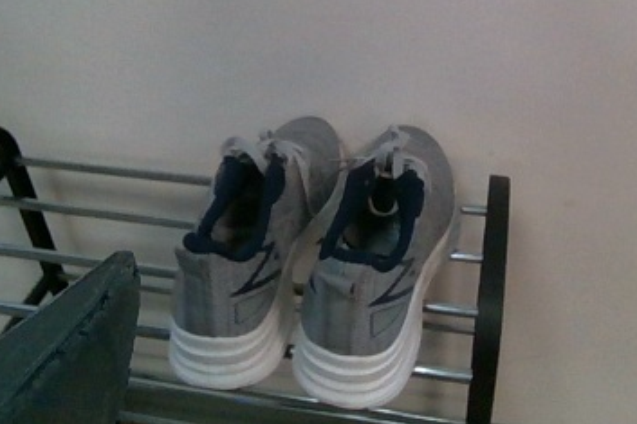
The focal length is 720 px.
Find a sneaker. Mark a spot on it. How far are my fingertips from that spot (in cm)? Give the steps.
Where the fingertips would meet: at (435, 278), depth: about 10.0 cm
Sneaker: at (231, 314), depth: about 46.1 cm
Ahead = object depth - fingertip depth = 46.1 - 10.0 = 36.1 cm
Right of the fingertips: about -10.3 cm
Down from the fingertips: about 10.5 cm
Straight-line distance = sqrt(ahead^2 + right^2 + down^2) = sqrt(36.1^2 + (-10.3)^2 + 10.5^2) = 39.0 cm
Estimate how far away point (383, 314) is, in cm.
45.4
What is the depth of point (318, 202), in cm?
57.0
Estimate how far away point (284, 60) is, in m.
0.61
